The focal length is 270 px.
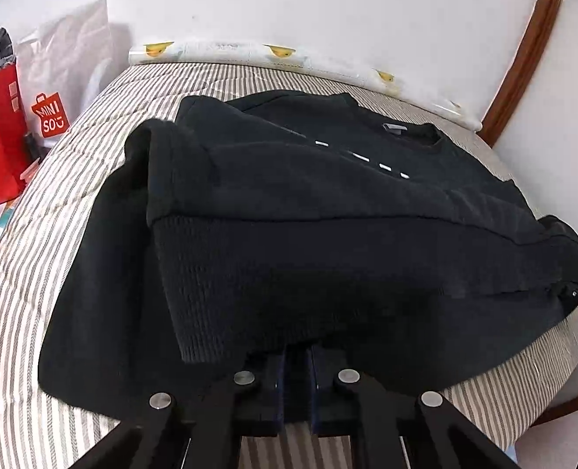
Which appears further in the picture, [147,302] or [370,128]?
[370,128]

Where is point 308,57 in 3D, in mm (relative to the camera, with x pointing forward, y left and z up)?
(451, -37, 354)

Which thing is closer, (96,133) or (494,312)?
(494,312)

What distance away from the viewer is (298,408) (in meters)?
0.105

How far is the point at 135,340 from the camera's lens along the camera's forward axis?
0.103 m

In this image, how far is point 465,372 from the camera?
138 mm

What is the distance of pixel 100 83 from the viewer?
355 mm

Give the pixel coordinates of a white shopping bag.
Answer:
(61, 75)

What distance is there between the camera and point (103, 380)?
0.088 meters

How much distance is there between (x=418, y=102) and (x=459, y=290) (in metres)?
0.537

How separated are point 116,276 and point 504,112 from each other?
0.971 m

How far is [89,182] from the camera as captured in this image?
179 mm

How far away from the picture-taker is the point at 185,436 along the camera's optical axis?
0.186 feet

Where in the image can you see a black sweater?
(319,215)

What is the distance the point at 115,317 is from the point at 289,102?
0.281 m

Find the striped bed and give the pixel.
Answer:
[57,258]

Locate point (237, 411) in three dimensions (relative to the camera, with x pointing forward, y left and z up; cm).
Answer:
(6.2, 1.5, -4.9)

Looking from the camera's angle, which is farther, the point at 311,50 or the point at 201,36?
the point at 311,50

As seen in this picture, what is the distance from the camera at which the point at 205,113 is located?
21.2 cm

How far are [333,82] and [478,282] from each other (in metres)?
0.466
